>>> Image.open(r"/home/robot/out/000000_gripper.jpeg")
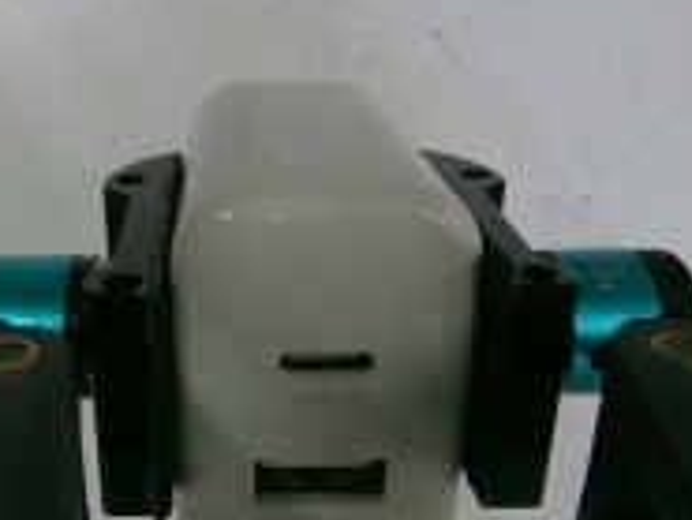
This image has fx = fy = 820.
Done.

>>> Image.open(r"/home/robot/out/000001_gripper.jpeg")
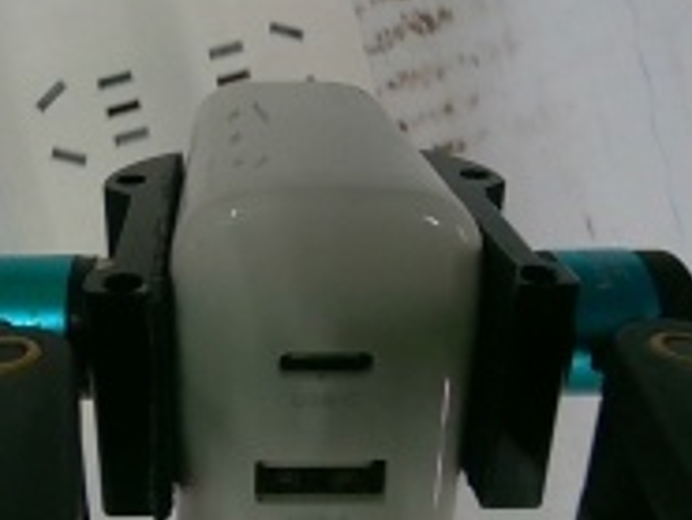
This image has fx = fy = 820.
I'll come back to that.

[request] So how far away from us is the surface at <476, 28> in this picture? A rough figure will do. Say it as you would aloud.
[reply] Twenty-two centimetres.
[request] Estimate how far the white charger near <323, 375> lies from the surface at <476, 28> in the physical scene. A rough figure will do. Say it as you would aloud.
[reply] Sixteen centimetres.
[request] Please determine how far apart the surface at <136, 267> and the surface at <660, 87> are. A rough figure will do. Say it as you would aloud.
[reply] Nineteen centimetres.
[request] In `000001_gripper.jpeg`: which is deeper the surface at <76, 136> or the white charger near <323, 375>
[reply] The surface at <76, 136>.
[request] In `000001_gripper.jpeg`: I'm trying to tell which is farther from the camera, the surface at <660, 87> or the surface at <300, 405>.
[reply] The surface at <660, 87>.
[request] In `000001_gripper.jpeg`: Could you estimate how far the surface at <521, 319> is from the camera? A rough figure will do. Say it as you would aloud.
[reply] Eight centimetres.
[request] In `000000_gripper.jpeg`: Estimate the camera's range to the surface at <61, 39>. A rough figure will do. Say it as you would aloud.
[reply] Twenty-one centimetres.
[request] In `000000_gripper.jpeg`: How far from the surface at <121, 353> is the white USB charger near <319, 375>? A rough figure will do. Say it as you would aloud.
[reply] Two centimetres.
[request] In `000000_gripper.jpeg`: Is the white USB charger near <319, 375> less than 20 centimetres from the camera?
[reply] Yep.
